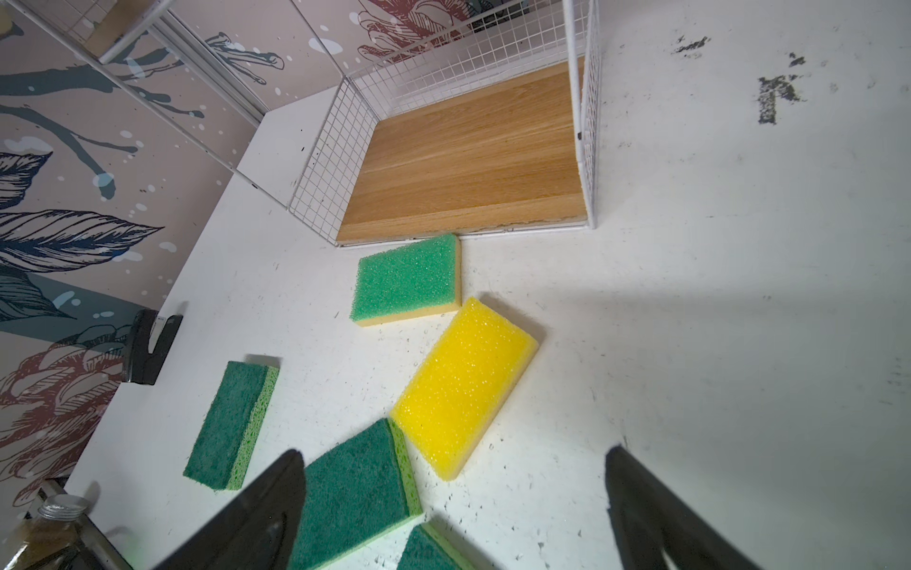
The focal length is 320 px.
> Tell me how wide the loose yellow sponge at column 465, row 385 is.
Approximately 71 mm.
